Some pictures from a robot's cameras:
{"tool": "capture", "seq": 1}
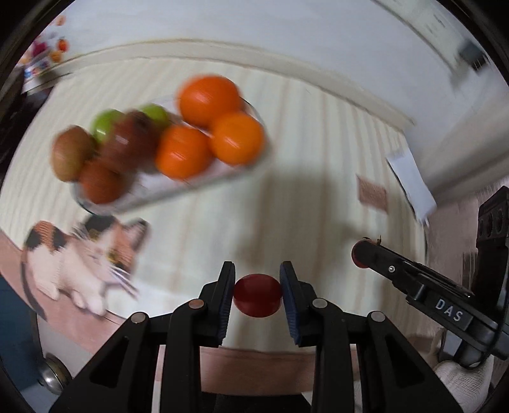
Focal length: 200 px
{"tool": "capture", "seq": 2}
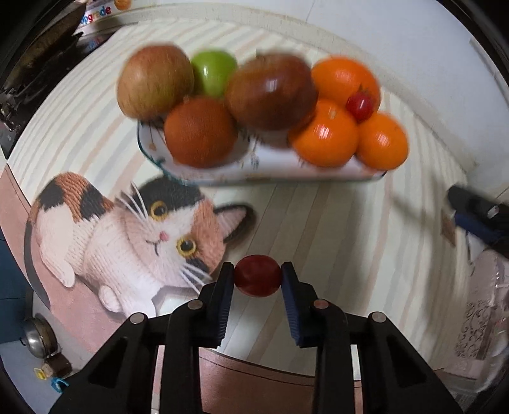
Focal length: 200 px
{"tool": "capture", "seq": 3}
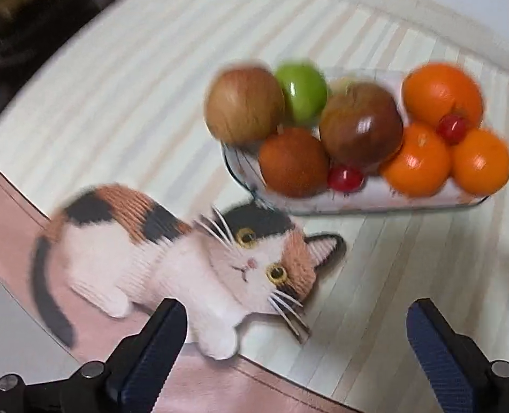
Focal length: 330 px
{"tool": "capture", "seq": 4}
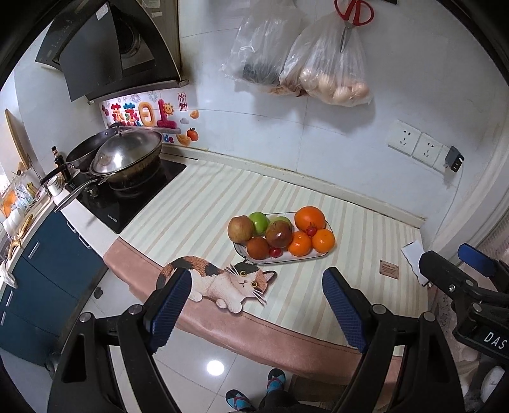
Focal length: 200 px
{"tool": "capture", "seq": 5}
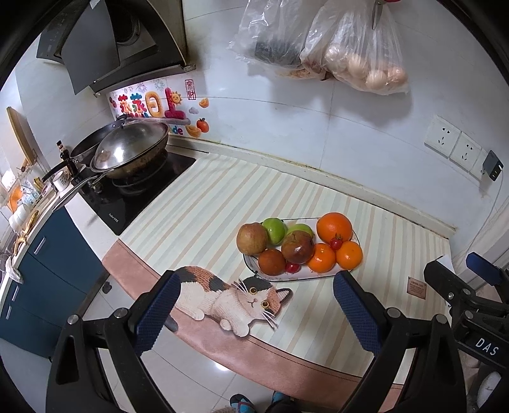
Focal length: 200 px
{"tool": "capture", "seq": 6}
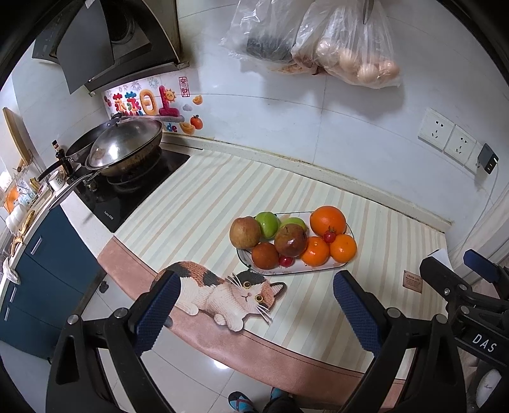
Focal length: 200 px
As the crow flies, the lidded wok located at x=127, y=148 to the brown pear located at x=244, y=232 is 45.6 cm.
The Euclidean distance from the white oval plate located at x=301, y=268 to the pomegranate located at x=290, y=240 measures 8.4 cm.
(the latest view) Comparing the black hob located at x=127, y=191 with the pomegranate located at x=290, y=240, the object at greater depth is the black hob.
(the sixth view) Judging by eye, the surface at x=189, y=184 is 60.4 cm from the camera.
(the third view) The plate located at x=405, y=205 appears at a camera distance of 25.8 cm.
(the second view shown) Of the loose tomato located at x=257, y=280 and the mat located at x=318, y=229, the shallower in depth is the loose tomato.
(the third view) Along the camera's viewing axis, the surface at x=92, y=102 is 36.3 cm out.
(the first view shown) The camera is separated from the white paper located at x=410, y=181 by 31.6 cm.
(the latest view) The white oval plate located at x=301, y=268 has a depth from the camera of 40.1 cm.
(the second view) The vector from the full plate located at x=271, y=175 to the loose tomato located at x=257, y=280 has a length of 8.3 cm.
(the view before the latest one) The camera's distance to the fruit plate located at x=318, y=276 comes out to 38.9 cm.
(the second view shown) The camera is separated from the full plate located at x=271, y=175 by 15.1 cm.
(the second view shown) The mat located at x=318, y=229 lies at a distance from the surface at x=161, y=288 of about 14.7 cm.
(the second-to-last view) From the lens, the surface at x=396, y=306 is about 33.6 cm away.
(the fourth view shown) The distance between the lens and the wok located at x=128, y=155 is 54.0 cm.
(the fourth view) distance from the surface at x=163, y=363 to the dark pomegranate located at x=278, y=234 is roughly 112.6 cm
